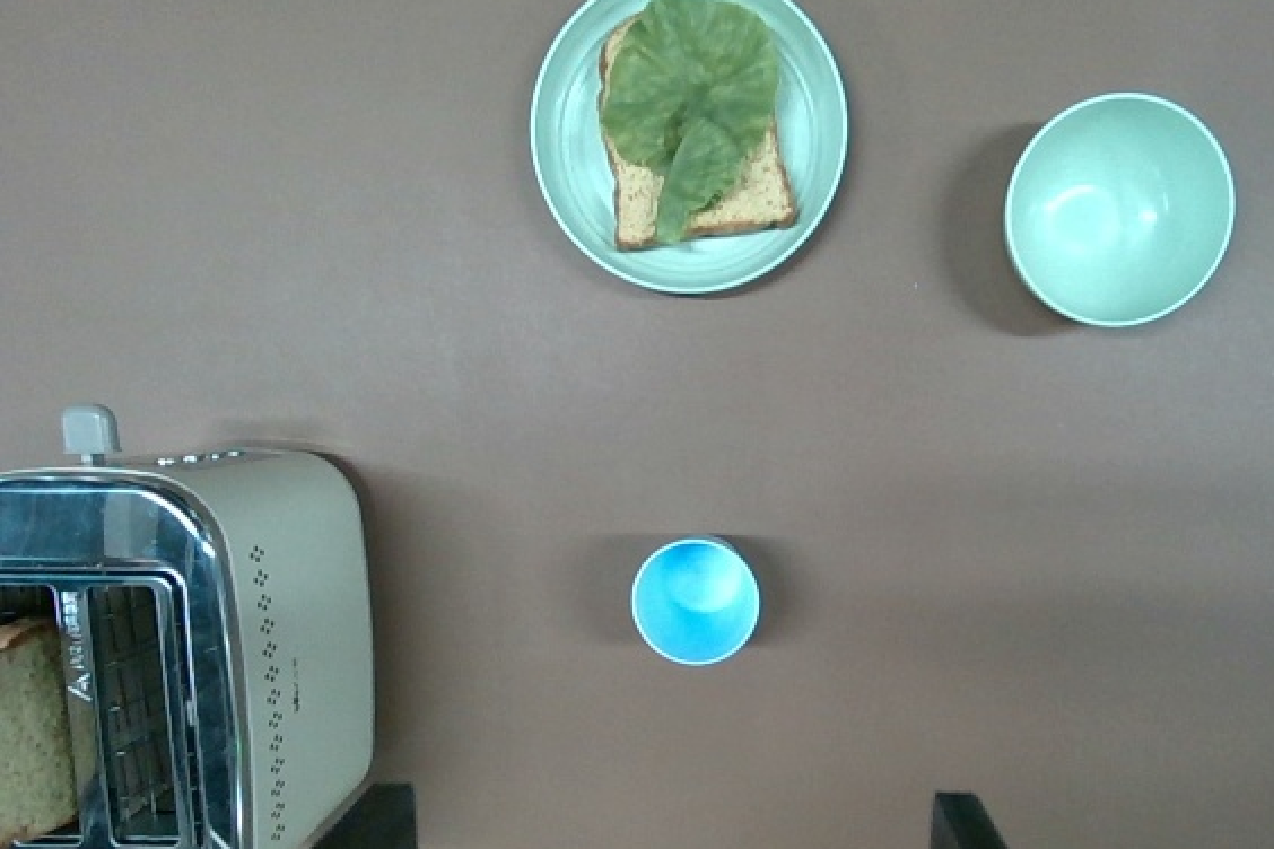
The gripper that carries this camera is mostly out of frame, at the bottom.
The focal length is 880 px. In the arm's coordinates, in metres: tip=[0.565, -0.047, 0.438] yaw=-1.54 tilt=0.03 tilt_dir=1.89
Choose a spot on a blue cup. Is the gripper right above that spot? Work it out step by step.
Blue cup: at (694, 590)
Going straight down, the gripper lands at: (732, 537)
Gap right in the picture ~ -0.026 m
Gap up in the picture ~ -0.034 m
Picture right, in the arm's axes = (cos(yaw), sin(yaw)) = (cos(-1.54), sin(-1.54)) = (0.031, -1.000)
Picture up, in the arm's axes = (-sin(yaw), cos(yaw)) = (1.000, 0.031)
Move = gap right * picture right + gap up * picture up = -0.026 * (0.031, -1.000) + (-0.034) * (1.000, 0.031) = (-0.035, 0.025) m
New position = tip + move = (0.565, -0.047) + (-0.035, 0.025) = (0.530, -0.022) m
Length of the move = sqrt((-0.035)**2 + 0.025**2) = 0.043 m
Lined up (within 0.02 m)? 0.043 >= 0.02, so no
